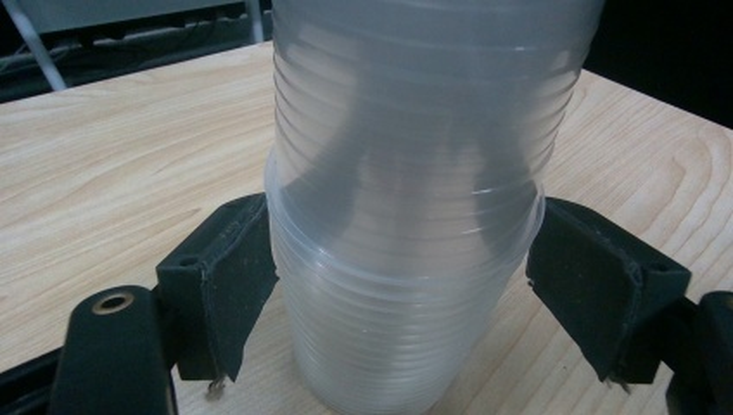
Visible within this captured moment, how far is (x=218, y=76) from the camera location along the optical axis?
0.330 m

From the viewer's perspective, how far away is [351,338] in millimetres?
83

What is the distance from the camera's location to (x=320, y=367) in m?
0.107

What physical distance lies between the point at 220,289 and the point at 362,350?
0.036 meters

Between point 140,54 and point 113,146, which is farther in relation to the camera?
point 140,54

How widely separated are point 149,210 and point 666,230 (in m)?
0.307

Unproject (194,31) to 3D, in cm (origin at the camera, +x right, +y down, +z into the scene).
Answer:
(-84.4, -86.4, 182.8)

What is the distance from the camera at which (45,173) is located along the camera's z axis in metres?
0.230

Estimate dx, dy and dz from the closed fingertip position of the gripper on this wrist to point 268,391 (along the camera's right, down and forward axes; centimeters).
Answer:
(-4.9, 6.6, 3.5)

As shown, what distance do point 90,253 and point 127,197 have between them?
41mm

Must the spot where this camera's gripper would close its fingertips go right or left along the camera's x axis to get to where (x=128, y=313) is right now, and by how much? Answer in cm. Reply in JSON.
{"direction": "left", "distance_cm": 4.5}

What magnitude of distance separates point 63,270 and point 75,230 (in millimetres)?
27

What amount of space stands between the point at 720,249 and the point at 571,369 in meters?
0.137

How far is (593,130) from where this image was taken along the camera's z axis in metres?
0.303

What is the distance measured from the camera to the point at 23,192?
217 mm

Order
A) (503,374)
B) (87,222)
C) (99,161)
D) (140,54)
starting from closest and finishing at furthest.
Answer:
1. (503,374)
2. (87,222)
3. (99,161)
4. (140,54)

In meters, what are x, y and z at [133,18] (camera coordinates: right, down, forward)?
(-0.822, -0.671, 1.314)

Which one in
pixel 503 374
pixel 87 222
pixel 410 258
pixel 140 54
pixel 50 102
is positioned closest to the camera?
pixel 410 258

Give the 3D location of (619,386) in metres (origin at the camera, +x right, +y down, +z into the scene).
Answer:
(0.107, 0.075, 0.157)

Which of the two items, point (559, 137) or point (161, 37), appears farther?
point (161, 37)

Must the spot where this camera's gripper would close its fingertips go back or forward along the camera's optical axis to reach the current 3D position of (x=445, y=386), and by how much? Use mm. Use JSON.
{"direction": "forward", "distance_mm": 28}

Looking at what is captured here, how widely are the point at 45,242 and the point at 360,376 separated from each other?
0.192 meters

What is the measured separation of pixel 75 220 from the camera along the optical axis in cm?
20.5

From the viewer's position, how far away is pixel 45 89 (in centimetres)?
138.4

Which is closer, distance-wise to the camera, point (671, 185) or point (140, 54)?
point (671, 185)

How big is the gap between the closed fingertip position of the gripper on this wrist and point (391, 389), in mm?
52

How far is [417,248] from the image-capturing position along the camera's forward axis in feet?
0.206
